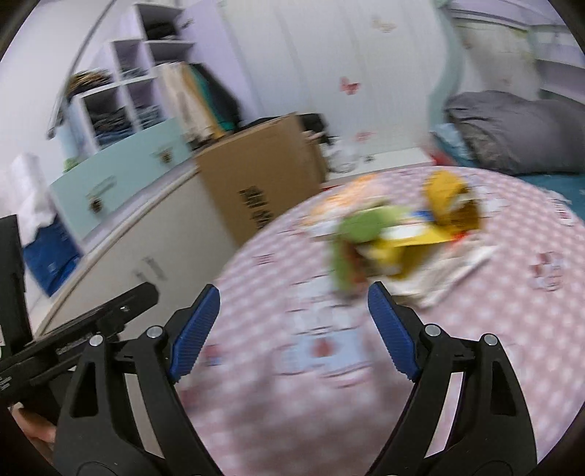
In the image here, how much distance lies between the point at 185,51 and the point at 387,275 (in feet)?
5.96

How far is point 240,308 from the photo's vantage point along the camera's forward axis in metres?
0.25

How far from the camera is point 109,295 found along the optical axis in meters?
0.52

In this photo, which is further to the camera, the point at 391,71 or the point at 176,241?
the point at 391,71

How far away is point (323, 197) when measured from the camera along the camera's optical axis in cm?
41.3

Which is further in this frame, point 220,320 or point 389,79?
point 389,79

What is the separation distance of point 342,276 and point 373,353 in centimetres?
7.5

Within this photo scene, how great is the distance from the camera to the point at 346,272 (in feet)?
0.64

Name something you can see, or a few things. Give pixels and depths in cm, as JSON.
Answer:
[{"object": "cloth", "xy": [475, 330], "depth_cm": 12.6}]

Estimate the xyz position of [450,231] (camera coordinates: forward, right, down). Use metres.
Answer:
(0.190, 0.159, 0.006)

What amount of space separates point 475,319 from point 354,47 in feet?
4.90

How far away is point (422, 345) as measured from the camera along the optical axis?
0.06m

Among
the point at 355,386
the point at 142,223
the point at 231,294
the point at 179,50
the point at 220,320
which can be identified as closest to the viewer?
the point at 355,386

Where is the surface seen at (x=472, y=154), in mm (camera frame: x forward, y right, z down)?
(835, 905, -357)

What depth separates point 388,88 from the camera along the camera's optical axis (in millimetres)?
1136

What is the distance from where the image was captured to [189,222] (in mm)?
917

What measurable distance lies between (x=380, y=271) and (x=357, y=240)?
3.3 centimetres

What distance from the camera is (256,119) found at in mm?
1396
